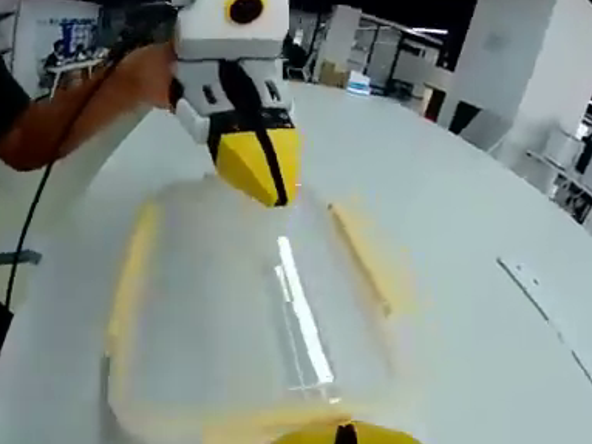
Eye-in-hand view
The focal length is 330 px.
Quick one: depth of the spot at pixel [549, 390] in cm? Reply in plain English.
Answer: Somewhere near 21.1 cm.
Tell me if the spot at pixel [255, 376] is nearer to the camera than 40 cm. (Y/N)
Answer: Y
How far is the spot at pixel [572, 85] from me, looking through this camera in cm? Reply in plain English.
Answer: Somewhere near 216.3 cm.
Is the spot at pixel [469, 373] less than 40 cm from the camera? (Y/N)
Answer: Y
